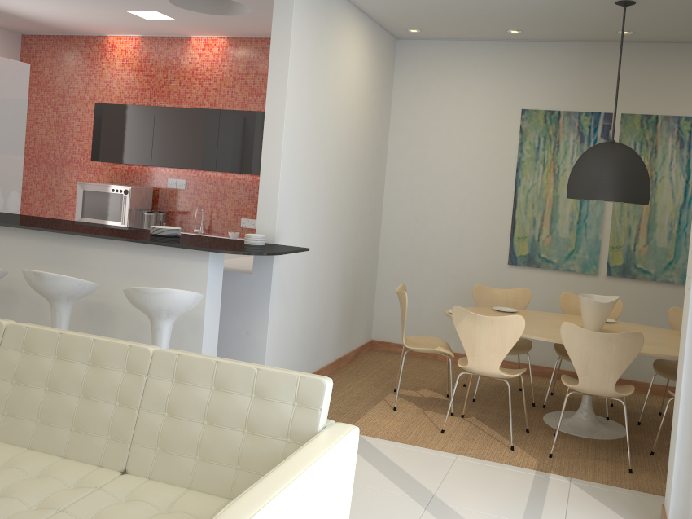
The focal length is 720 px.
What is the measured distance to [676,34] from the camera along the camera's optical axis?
6.06 meters

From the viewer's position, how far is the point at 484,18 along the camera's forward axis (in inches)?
239

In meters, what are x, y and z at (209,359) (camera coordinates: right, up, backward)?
(-0.55, -0.40, -2.96)

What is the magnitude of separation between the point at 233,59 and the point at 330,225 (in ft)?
9.40

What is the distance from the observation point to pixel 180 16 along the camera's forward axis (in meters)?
7.05

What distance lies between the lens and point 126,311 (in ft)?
15.7

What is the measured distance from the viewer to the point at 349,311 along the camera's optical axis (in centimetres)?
676

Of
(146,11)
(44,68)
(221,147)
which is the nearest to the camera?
(146,11)

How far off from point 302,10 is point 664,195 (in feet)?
12.1

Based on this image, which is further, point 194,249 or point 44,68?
point 44,68

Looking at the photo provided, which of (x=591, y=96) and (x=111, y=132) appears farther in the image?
(x=111, y=132)

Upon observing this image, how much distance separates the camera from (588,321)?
5401 millimetres

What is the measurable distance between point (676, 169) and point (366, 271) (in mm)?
3006

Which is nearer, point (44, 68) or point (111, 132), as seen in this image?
point (111, 132)

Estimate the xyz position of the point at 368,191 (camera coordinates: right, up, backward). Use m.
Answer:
(0.21, 0.66, -6.88)

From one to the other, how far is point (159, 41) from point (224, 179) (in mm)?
1802

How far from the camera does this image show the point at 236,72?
25.7ft

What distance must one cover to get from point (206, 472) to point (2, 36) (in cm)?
759

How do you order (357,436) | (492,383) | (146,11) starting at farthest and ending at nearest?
(146,11) > (492,383) > (357,436)

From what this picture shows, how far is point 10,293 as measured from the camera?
5.11 m

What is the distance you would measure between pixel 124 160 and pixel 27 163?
173cm

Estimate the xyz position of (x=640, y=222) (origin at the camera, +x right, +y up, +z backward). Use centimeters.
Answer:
(268, 34, -652)

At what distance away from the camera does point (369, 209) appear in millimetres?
6964
